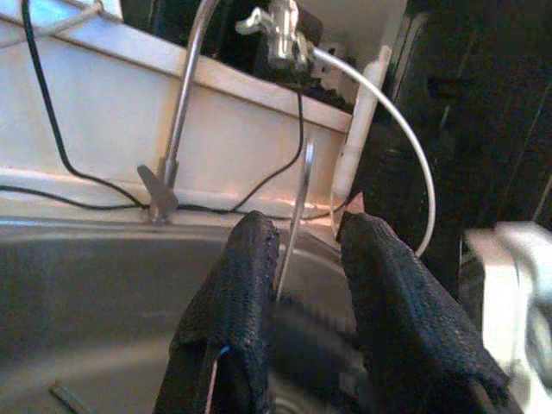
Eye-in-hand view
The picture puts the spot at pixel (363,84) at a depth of 38 centimeters.
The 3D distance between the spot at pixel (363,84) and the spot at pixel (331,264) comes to 26 centimeters.
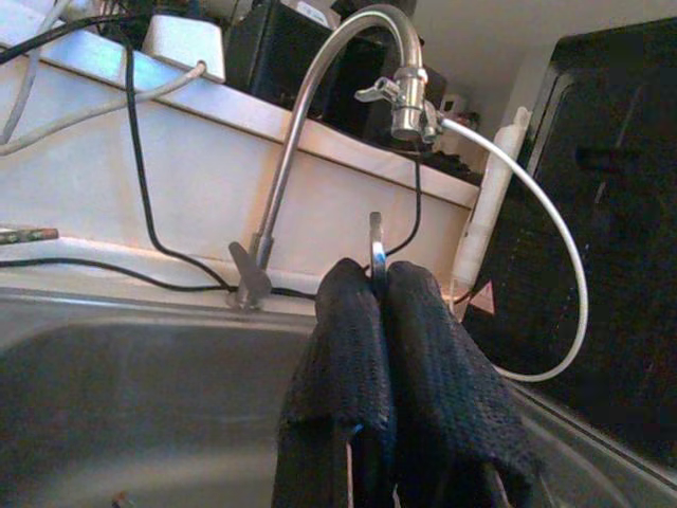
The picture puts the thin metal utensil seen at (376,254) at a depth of 10 centimeters.
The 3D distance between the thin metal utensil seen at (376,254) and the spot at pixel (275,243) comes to 48 centimeters.
